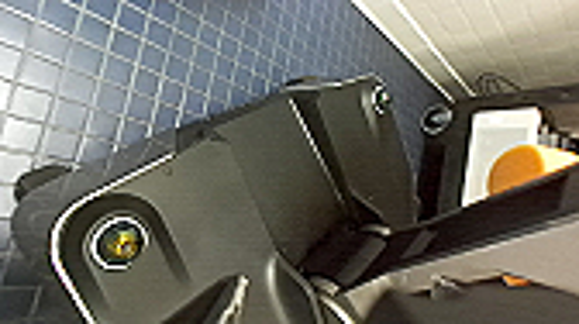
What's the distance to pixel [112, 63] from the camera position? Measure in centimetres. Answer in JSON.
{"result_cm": 57.8}
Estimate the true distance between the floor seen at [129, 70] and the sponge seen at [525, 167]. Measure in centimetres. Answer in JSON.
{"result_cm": 70.0}
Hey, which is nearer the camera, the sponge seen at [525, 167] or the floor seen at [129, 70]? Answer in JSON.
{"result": "sponge"}
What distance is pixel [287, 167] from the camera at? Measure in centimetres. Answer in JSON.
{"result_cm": 53.9}
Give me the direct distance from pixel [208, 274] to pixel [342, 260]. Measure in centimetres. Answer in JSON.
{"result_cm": 22.3}
